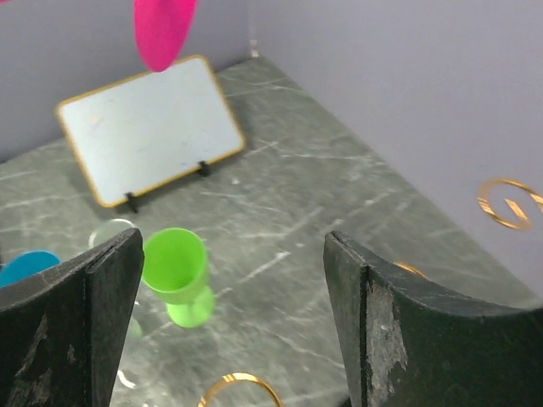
[INFO] the white board near (139, 132) length estimate: 0.299m.
[INFO] the white board near (139, 132) span across: 0.211m.
[INFO] the white board near (139, 132) z-depth: 0.696m.
